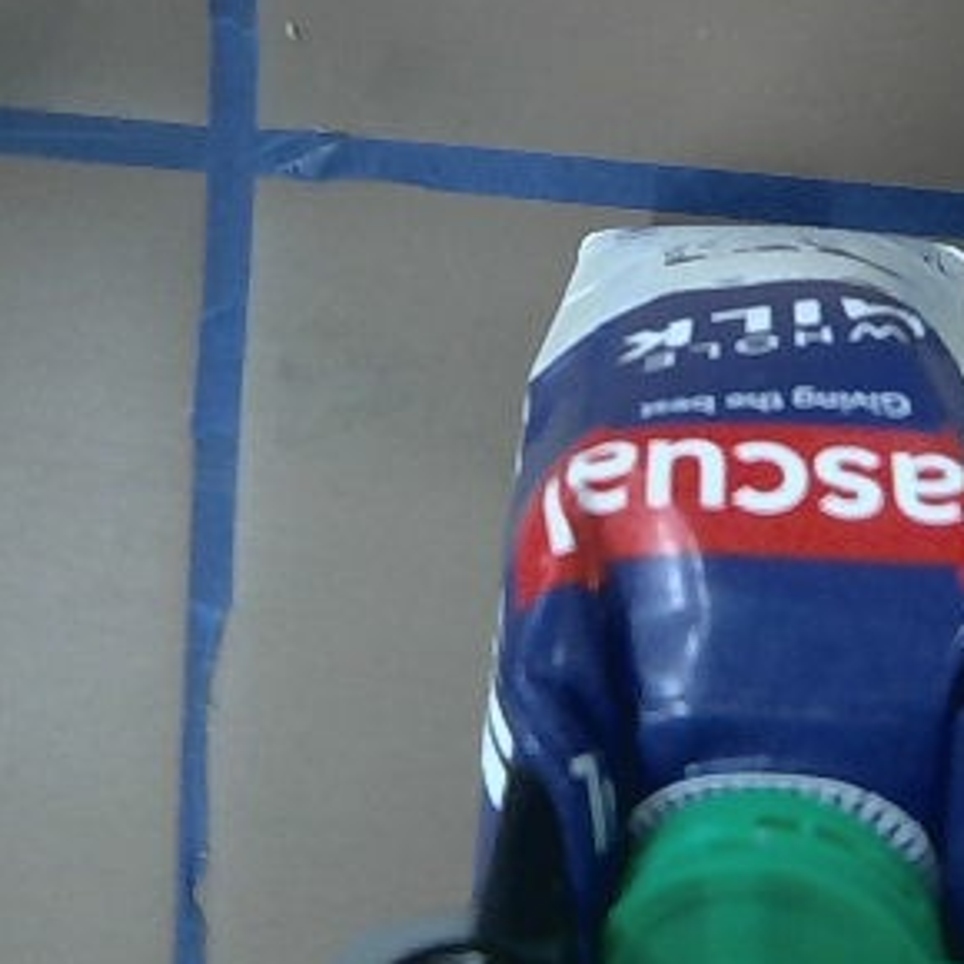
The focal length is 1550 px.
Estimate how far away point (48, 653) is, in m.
0.343
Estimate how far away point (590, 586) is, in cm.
15.0
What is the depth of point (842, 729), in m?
0.140
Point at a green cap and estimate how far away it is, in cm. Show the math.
Position in the image: (769, 935)
Opposite edges: (606, 932), (939, 932)
Size in pixels = 939 - 606 = 333 px
True size: about 2.8 cm
Depth = focal length * true size / size in pixels = 1550 * 2.8 / 333 = 13.0 cm
